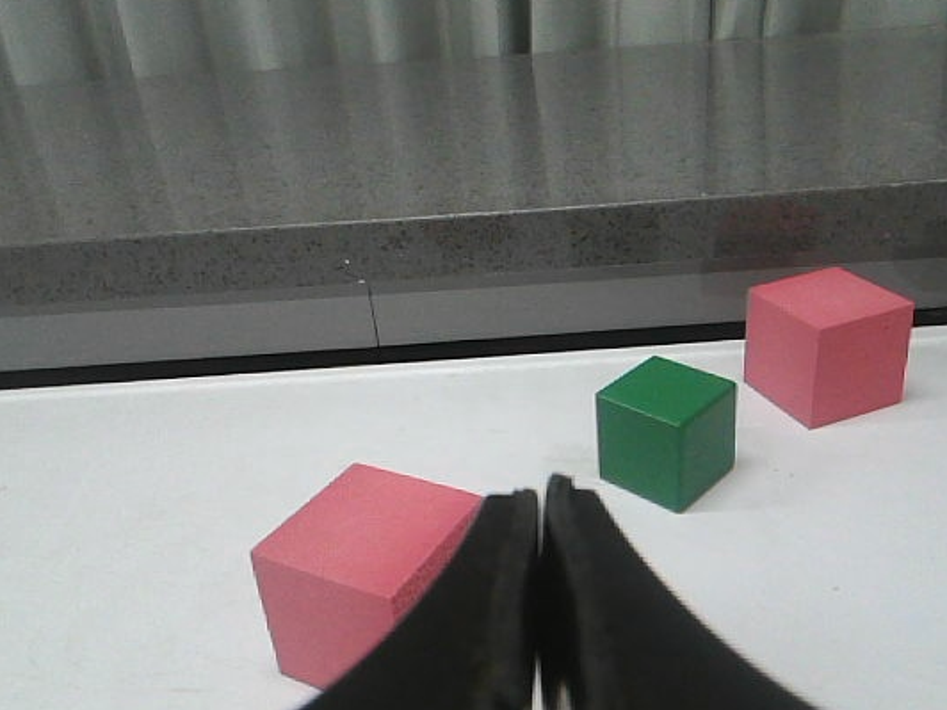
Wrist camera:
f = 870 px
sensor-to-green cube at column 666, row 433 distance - 0.381m
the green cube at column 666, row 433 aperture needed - 0.064m
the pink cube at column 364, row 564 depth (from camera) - 0.294m
